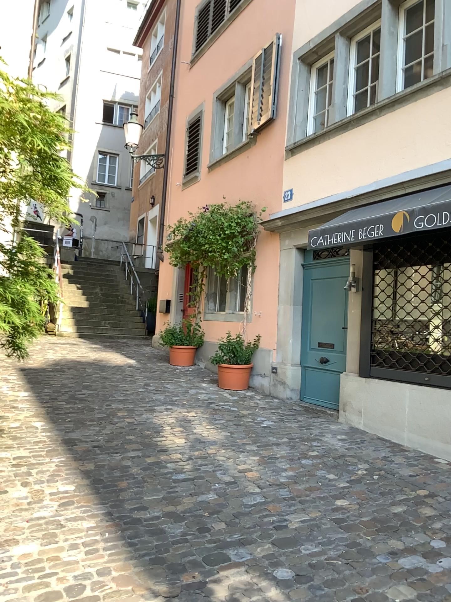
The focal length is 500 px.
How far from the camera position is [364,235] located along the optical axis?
14.8 ft

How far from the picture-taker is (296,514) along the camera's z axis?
10.2 ft

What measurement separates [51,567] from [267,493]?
4.94 ft

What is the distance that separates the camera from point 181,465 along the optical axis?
3.85 metres

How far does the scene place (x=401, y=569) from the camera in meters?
2.55

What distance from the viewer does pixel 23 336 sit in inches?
101

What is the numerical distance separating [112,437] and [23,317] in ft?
7.08

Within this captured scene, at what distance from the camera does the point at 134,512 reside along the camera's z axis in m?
3.03

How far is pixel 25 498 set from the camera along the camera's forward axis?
3.16 meters

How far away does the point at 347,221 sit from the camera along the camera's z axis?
4867mm

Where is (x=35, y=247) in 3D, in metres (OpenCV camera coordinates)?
(-0.87, -0.24, 2.26)

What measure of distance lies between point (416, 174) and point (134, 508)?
3.82 meters

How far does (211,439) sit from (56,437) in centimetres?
136

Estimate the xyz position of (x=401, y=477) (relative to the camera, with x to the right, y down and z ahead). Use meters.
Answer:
(1.35, 1.37, 3.85)

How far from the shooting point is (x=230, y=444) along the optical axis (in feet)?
14.5

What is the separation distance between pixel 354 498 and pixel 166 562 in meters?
1.47

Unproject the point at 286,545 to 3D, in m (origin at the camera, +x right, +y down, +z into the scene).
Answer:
(0.33, 1.35, 2.74)
